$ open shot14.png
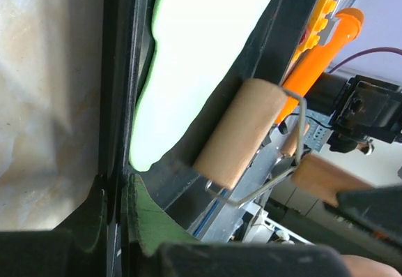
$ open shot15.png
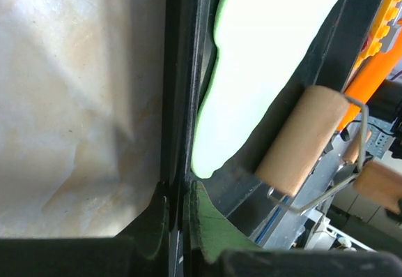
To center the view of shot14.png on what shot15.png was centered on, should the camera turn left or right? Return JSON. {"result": "left"}
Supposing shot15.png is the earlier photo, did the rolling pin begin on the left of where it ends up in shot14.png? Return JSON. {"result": "no"}
